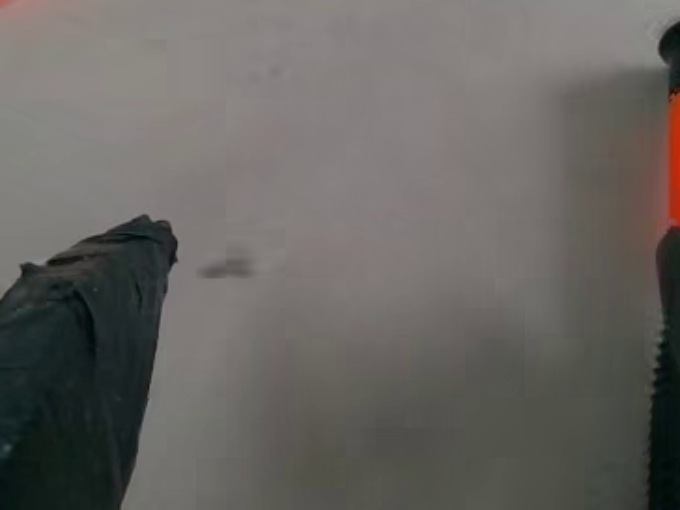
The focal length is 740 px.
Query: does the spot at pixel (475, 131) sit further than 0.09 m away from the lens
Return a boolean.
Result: true
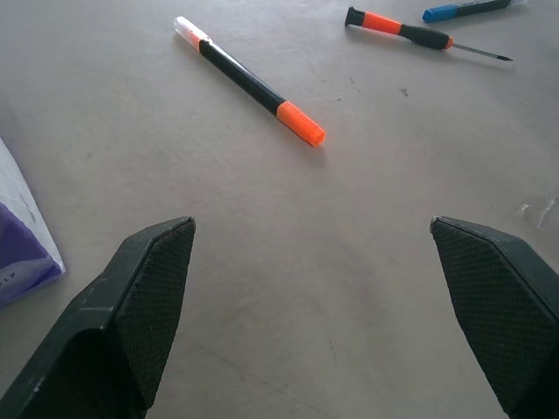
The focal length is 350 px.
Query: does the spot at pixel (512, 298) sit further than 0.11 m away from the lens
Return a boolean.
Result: false
